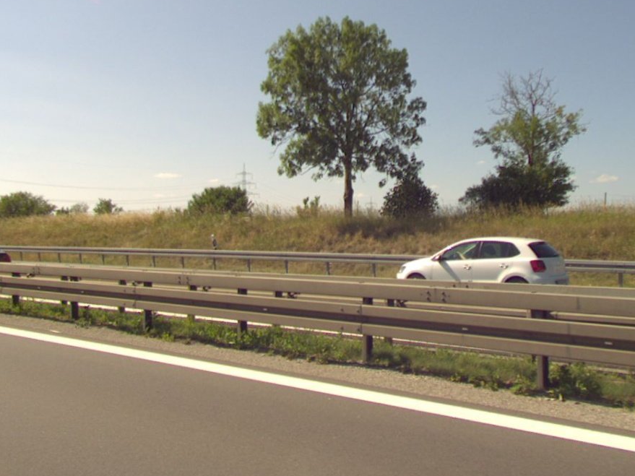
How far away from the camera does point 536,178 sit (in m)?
29.8

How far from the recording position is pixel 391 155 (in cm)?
3144

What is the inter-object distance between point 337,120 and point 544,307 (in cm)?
2507

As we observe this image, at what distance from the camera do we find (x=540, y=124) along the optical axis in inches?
1155

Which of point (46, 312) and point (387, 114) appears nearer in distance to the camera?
point (46, 312)

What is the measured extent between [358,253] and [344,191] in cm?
615

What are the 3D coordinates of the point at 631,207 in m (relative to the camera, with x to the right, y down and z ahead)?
(10.71, -1.01, 24.86)

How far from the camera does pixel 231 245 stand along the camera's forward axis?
3387 centimetres

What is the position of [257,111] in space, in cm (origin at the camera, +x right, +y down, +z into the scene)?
(-271, -551, 3224)

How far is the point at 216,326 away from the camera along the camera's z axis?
34.0ft

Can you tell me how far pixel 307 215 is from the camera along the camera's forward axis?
3729cm

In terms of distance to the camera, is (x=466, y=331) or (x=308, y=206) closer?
(x=466, y=331)

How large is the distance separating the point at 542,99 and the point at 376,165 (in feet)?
24.5

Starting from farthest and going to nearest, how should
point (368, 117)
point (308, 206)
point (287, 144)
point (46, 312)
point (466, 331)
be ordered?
point (308, 206), point (368, 117), point (287, 144), point (46, 312), point (466, 331)

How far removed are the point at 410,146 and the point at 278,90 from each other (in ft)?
21.0

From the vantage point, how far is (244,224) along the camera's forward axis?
3710 centimetres

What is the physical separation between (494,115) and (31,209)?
127 ft

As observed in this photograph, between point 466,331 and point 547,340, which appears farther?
point 466,331

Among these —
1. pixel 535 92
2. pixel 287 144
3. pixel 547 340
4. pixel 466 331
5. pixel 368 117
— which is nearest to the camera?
pixel 547 340

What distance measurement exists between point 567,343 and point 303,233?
2581 centimetres

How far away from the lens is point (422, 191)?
33.4 metres

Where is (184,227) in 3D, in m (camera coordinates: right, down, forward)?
(-7.34, -0.59, 39.51)

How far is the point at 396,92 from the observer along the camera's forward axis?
3195cm
